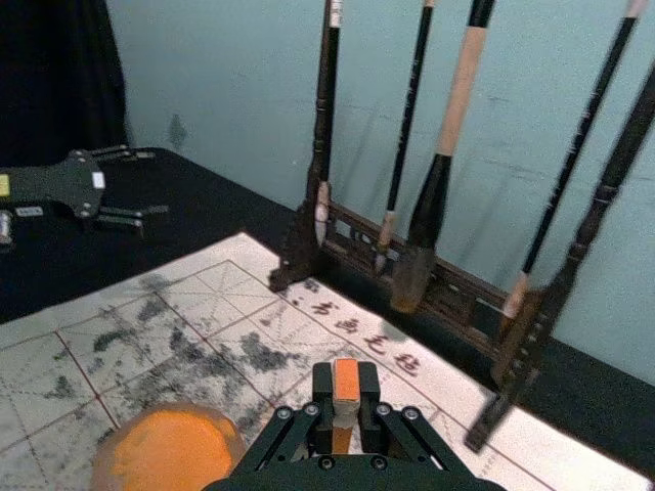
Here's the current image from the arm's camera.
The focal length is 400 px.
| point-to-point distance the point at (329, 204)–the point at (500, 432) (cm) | 25.3 |
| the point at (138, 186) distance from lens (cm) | 67.1 |
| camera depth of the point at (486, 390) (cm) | 35.2 |
